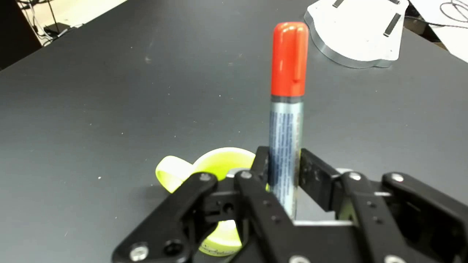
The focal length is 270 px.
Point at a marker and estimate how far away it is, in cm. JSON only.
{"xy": [291, 31], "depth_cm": 13.6}
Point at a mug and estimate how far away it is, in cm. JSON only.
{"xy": [228, 158], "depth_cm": 25.4}
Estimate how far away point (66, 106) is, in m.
0.349
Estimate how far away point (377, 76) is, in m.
0.485
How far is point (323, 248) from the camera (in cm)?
8.3
